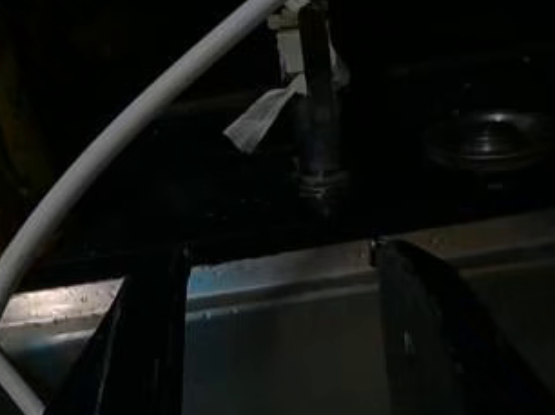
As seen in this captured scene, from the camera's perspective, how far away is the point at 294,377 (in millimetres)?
402

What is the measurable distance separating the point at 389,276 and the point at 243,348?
30.0 cm

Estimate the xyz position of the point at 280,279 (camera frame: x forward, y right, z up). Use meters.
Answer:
(0.389, 0.002, -0.038)

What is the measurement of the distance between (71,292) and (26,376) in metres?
0.05

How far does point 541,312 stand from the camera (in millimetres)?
388

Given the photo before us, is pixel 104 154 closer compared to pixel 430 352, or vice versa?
pixel 430 352

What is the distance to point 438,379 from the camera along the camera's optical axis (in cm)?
8.3

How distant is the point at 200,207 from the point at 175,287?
360 mm

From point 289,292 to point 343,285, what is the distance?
0.03m

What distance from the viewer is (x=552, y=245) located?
0.38 metres

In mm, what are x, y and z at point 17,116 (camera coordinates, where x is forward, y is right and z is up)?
(431, -157, 55)

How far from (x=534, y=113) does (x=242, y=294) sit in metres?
0.23

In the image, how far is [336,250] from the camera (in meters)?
0.39

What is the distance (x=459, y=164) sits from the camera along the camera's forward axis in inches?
17.25

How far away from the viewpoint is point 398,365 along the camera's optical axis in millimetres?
98

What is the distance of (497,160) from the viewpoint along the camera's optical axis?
0.43 metres

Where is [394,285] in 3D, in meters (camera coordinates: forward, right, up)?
(0.101, 0.016, -0.011)

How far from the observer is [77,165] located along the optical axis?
1.096 feet

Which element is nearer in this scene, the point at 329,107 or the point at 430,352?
the point at 430,352

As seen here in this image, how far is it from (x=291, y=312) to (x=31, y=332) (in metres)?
0.14
